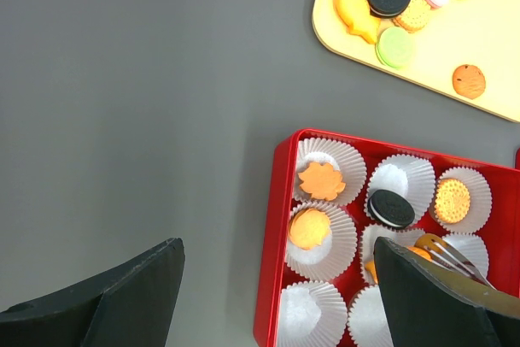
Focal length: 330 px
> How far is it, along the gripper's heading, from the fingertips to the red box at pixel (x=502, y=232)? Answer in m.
Roughly 0.120 metres.
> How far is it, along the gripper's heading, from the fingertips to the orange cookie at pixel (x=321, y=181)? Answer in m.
Roughly 0.138 metres.
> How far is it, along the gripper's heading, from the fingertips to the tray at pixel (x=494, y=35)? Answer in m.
Roughly 0.333 metres.
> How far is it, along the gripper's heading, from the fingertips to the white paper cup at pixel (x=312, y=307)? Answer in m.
Roughly 0.049 metres.
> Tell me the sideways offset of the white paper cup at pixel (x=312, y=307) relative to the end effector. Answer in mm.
33 millimetres to the right.
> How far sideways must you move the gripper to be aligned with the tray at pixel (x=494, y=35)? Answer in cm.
Looks like 26.0 centimetres to the right.
